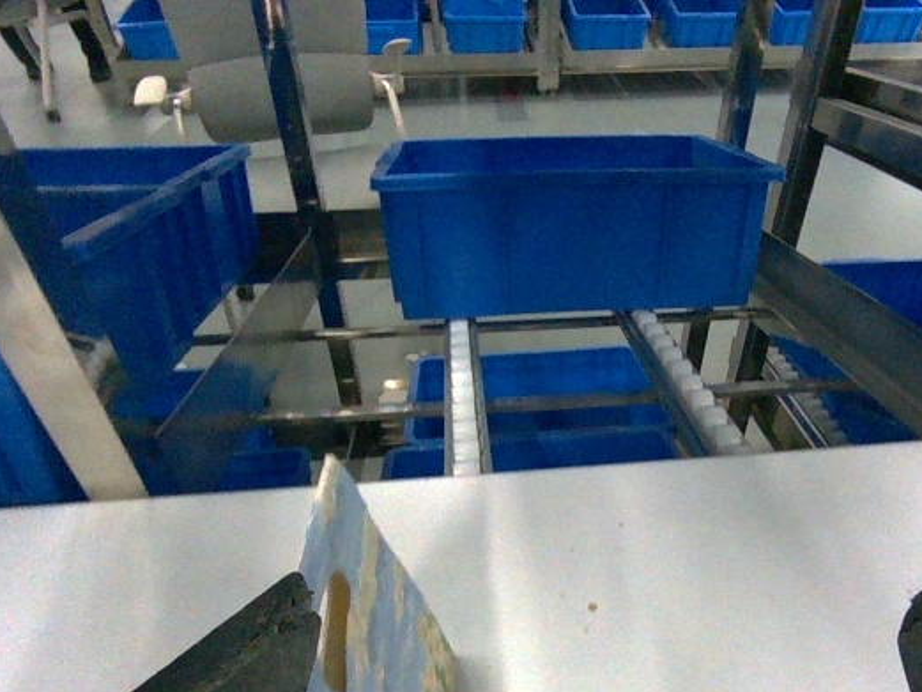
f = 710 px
Forward gap along the gripper's pointing direction between gripper tips and the bag at (363, 689)? Answer in a sentence.
The gripper's remaining advance to be level with the bag at (363, 689) is 8.4 centimetres.

So is the bag at (363, 689) left of the fingers, or right of them? Answer in a sentence.
To bring the tool in line with the bag at (363, 689), nudge it left.

As viewed from the wrist camera, by how much is the bag at (363, 689) above or below the gripper's line? Answer in a sentence.
Relative to where the jaws point in the wrist view, the bag at (363, 689) is 11.8 centimetres down.

